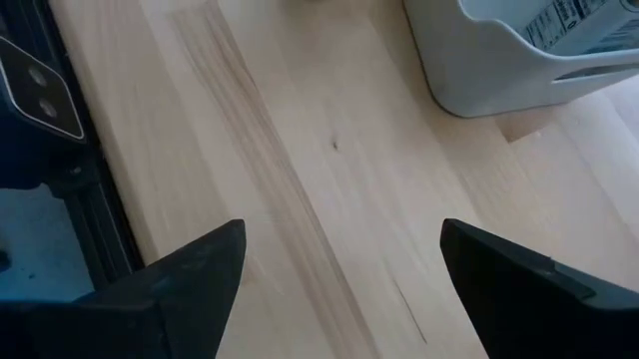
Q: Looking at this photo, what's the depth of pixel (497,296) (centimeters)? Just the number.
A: 8.5
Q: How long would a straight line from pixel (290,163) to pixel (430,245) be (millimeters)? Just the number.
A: 99
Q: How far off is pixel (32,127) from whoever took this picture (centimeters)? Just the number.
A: 13.9
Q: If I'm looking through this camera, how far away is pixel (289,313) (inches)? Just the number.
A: 7.1
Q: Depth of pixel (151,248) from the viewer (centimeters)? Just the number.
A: 18.0
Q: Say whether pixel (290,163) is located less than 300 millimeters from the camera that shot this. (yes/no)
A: Yes
